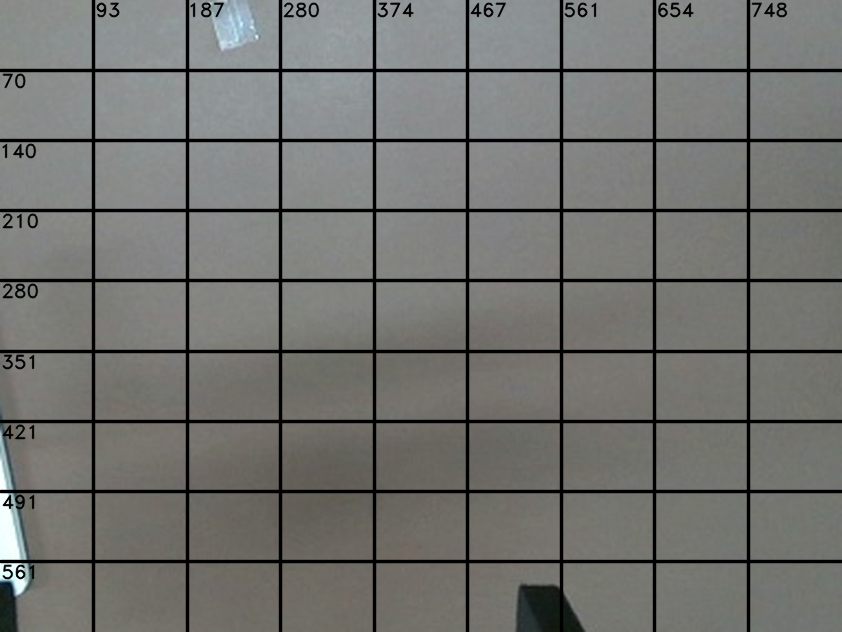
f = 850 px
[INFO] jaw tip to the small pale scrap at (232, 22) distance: 42.2 cm.
